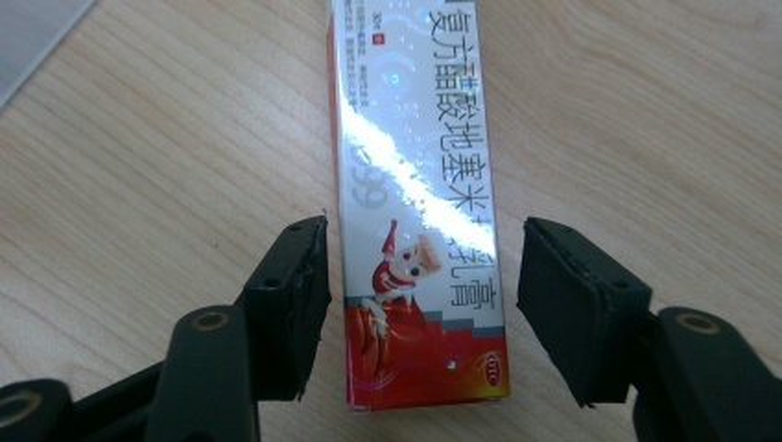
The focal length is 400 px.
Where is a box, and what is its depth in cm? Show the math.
Position in the image: (425, 326)
Edge pixels: (340, 206), (491, 197)
Size in pixels = sqrt((491 - 340)^2 + (206 - 197)^2) = 151 px
Physical size ≈ 3.9 cm
Depth = focal length * physical size / size in pixels = 400 * 3.9 / 151 = 10.3 cm
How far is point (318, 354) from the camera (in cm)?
12.2
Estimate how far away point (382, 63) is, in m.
0.117
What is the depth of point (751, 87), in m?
0.136
